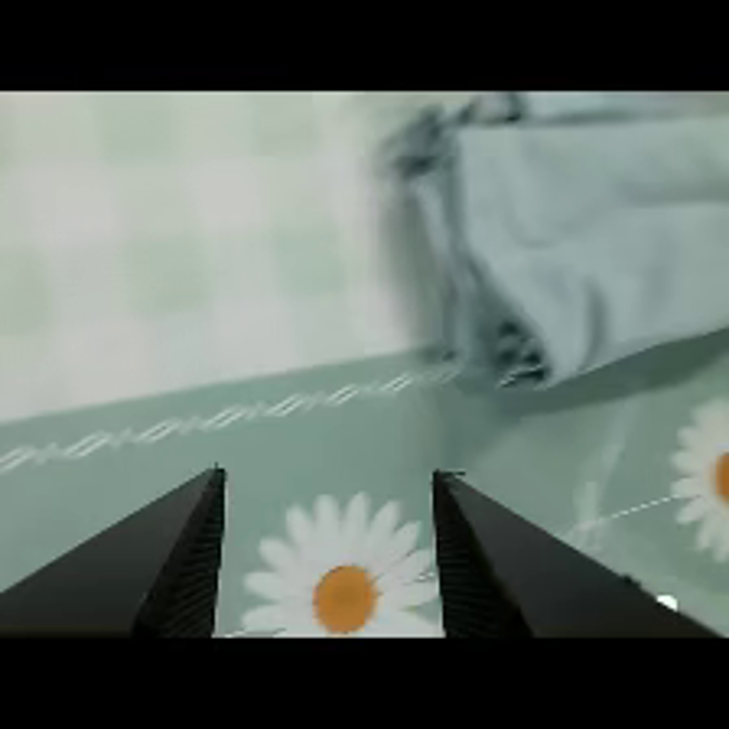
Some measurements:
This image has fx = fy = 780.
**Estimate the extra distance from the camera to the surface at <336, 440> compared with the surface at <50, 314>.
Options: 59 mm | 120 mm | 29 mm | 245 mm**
59 mm

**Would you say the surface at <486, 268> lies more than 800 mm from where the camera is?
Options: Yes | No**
No

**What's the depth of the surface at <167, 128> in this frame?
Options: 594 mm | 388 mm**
388 mm

